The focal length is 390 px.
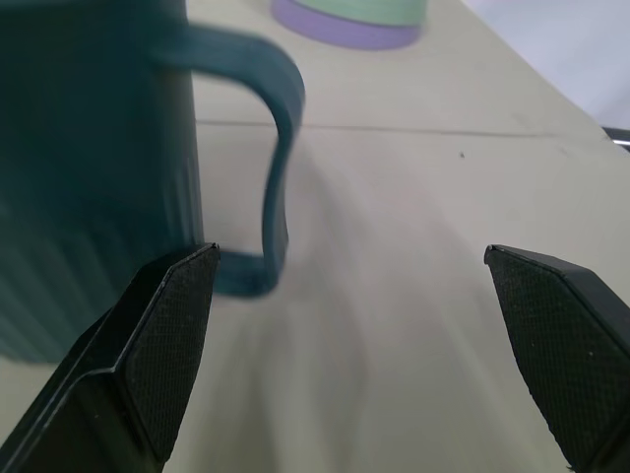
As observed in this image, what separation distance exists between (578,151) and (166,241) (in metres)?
0.28

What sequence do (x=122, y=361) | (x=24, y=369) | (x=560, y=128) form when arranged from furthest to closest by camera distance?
(x=560, y=128)
(x=24, y=369)
(x=122, y=361)

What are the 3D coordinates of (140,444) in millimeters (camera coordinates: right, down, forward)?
(-27, 34, 62)

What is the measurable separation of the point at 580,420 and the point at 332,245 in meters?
0.11

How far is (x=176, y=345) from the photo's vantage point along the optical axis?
7.2cm

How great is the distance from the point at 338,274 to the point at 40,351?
0.10 metres

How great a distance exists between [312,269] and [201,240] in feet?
0.18

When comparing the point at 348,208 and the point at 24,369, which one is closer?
the point at 24,369

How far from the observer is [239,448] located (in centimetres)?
10.8

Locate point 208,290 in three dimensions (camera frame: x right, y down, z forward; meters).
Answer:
(-0.024, 0.013, 0.090)

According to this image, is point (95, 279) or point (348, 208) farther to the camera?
point (348, 208)

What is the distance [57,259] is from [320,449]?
86 millimetres

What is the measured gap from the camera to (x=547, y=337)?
2.92 inches

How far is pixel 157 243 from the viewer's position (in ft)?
0.28

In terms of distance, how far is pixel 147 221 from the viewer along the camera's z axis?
0.08m

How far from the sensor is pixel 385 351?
0.13 m

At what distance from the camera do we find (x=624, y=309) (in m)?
0.06

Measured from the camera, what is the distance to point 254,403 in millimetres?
118

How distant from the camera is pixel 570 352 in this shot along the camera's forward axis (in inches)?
2.66

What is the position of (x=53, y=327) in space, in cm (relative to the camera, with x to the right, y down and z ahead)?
(-6.5, 2.3, 9.8)

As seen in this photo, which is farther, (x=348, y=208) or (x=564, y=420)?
(x=348, y=208)

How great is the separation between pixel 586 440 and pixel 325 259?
4.07 inches

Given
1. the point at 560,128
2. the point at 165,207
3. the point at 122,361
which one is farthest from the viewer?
the point at 560,128
